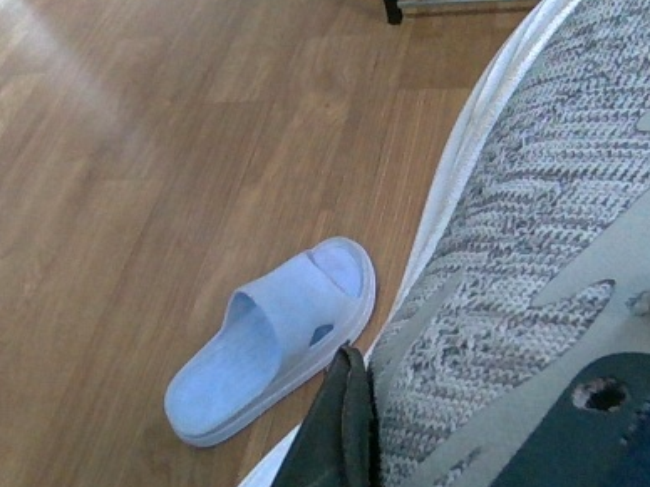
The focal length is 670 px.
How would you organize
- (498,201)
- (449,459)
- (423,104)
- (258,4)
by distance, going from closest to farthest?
(449,459), (498,201), (423,104), (258,4)

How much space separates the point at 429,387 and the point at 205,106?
0.86 meters

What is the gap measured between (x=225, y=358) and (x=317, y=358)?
0.296 feet

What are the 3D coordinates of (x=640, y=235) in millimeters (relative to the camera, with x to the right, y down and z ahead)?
(39, -1, 84)

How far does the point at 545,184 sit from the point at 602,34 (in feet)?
0.13

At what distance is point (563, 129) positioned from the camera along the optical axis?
10.4 cm

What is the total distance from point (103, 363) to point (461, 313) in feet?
2.14

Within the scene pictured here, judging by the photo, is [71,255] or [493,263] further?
[71,255]

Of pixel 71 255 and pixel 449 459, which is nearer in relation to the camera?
pixel 449 459

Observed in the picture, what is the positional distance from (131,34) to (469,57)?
0.57 m

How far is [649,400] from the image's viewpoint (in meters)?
0.06

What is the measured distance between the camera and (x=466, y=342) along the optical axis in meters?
0.09

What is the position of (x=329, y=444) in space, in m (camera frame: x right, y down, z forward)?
(0.000, 0.022, 0.074)

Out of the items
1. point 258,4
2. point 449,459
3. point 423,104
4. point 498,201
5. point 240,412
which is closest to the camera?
point 449,459

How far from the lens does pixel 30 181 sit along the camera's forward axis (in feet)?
2.96

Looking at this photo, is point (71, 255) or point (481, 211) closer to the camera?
point (481, 211)

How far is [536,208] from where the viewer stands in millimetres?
95

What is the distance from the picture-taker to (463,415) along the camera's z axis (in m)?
0.08

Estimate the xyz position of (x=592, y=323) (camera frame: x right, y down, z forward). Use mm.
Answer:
(31, 9, 78)

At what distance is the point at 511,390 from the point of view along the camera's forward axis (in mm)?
78

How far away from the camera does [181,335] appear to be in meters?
0.68

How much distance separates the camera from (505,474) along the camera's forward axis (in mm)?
64

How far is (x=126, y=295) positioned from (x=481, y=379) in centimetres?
69.1
